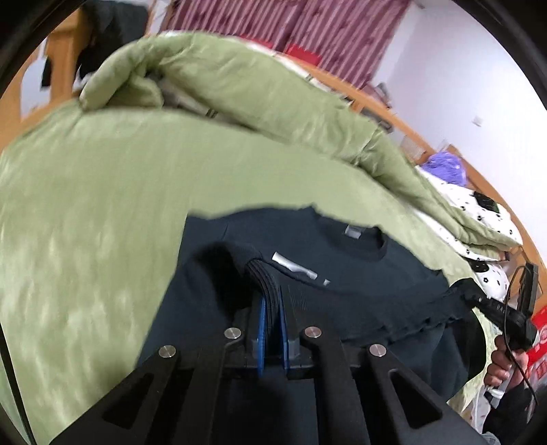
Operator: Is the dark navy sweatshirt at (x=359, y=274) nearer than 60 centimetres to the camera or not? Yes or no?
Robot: yes
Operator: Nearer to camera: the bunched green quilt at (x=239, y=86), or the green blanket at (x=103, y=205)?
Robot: green blanket
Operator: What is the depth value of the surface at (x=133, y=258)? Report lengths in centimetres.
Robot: 18.2
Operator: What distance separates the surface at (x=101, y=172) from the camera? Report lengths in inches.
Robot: 9.3
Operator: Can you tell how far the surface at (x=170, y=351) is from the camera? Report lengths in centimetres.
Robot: 6.4
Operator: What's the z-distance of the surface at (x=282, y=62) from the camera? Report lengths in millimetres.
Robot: 580
